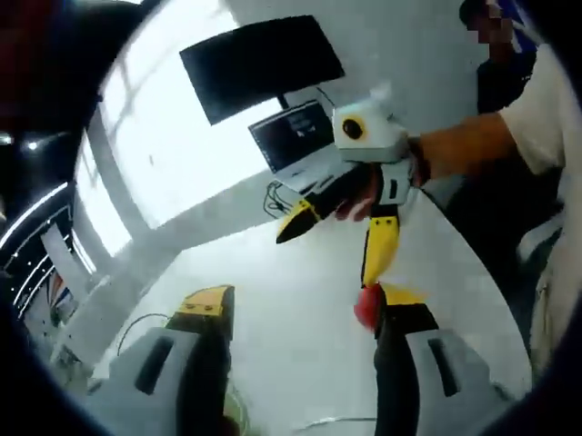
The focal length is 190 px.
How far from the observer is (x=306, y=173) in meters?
0.663

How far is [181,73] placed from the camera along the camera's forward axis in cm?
92.8

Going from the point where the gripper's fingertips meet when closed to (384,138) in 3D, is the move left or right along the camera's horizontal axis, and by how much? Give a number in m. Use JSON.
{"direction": "right", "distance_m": 0.087}

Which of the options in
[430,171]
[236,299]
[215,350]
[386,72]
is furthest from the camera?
[386,72]

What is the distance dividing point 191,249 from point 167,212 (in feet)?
2.659

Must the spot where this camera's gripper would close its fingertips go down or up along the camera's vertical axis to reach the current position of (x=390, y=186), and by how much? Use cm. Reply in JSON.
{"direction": "up", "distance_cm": 7.0}

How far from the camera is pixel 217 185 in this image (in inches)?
49.85

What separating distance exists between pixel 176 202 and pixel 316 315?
1535mm

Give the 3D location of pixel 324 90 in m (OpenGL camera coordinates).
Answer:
(0.136, 0.598, -0.842)

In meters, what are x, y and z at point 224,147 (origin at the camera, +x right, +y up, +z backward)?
(-0.474, 0.390, -1.140)

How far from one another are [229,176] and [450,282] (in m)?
1.266

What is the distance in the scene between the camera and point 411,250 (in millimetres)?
315

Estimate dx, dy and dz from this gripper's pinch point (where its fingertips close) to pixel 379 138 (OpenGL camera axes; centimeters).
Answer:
(8.3, 11.8, -4.3)

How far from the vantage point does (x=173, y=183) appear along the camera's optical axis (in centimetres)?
132.2

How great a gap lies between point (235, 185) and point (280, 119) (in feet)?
2.071

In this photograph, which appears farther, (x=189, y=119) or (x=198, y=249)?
(x=189, y=119)

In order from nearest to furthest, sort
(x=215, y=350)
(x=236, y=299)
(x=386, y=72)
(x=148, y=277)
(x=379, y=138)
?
(x=215, y=350) < (x=379, y=138) < (x=236, y=299) < (x=386, y=72) < (x=148, y=277)

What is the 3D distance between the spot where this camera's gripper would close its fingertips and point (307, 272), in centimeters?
30.0

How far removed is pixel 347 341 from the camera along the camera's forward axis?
22.5 centimetres

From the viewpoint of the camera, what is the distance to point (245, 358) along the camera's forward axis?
0.834 ft

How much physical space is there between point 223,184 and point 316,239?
38.04 inches

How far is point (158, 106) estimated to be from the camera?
105.3 cm

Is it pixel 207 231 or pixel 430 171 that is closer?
pixel 430 171

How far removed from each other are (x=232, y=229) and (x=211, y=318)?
4.602 ft

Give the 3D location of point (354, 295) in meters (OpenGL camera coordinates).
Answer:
(0.098, -0.152, -0.297)

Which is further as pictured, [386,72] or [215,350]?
[386,72]

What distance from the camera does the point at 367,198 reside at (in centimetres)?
23.8
